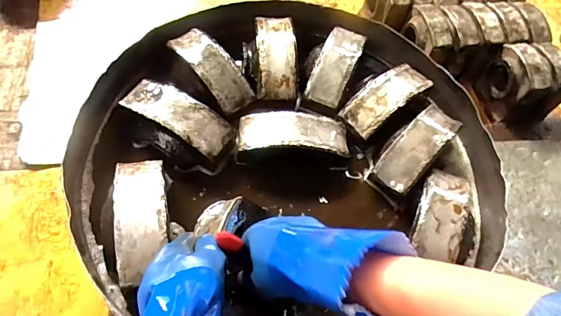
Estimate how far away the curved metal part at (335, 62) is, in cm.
65.6
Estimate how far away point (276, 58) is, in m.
0.631
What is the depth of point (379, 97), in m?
0.615
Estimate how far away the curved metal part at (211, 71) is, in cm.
61.6
